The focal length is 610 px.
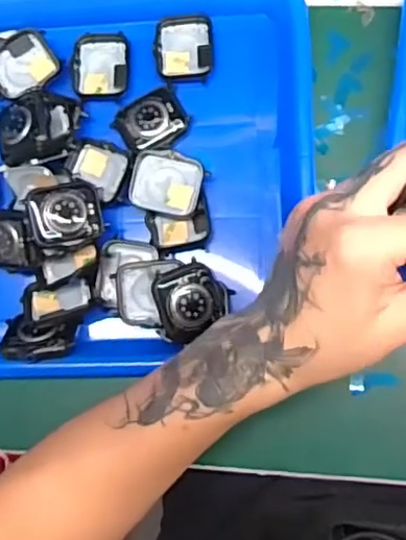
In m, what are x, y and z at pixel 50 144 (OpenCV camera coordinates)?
(-0.094, -0.078, 0.376)

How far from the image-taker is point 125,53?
15.66 inches

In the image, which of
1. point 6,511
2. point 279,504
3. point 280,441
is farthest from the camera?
point 279,504

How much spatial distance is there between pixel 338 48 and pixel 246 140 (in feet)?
0.283

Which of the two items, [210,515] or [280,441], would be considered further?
[210,515]

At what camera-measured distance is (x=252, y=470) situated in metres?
0.375

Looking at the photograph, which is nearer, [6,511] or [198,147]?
[6,511]

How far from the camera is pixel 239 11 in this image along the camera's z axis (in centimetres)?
38.6

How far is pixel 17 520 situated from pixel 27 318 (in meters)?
0.112

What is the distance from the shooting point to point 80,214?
1.204ft

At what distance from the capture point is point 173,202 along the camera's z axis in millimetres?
371

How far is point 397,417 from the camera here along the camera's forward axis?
371 mm

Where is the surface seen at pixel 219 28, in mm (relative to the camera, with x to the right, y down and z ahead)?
(11, -157, 389)

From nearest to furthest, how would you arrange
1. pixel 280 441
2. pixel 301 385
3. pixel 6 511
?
pixel 301 385 < pixel 6 511 < pixel 280 441

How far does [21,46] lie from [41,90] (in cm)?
3.4

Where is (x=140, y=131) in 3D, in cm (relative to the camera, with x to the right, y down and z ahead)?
(-4.0, -8.7, 38.3)

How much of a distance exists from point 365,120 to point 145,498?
0.864ft

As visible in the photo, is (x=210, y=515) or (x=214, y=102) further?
(x=210, y=515)

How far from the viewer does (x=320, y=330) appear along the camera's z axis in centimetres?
26.7

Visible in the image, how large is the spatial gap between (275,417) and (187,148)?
176 mm

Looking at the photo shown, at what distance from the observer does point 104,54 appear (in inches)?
15.71

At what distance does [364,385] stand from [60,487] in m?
0.186

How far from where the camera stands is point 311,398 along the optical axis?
1.232 ft
